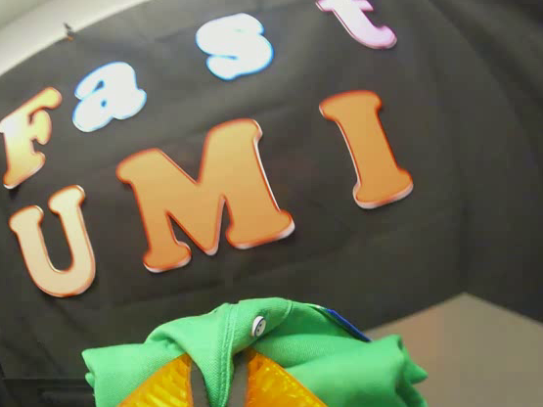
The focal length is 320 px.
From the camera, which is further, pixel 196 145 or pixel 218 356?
pixel 196 145

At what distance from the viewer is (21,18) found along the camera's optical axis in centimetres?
115.5

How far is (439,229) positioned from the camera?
30.34 inches

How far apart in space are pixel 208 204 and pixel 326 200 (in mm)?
292

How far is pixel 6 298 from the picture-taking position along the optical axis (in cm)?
77.6

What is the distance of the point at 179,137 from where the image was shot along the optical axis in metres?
0.829

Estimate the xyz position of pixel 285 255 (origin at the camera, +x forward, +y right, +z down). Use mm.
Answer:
(769, 35, 144)

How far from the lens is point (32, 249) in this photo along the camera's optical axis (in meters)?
0.792

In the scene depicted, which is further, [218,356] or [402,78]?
[402,78]

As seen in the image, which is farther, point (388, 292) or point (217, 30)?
point (217, 30)

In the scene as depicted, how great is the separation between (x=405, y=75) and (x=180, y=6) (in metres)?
0.850

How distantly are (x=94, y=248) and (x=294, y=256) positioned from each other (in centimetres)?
54.8

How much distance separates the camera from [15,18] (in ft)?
3.822

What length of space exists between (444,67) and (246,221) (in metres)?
0.856

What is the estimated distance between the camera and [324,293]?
0.753m

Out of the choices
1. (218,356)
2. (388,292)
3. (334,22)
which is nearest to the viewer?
(218,356)

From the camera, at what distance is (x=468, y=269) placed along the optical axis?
753mm

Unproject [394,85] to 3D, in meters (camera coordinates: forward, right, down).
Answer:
(0.839, 0.375, -0.394)

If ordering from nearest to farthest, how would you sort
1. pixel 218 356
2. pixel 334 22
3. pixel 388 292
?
pixel 218 356, pixel 388 292, pixel 334 22

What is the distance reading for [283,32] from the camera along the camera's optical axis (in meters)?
0.890

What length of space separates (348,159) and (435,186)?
257 mm

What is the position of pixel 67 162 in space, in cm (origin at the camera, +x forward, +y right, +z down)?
(84.6, -62.7, -15.6)

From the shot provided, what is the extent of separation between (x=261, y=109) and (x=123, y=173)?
42.9 cm
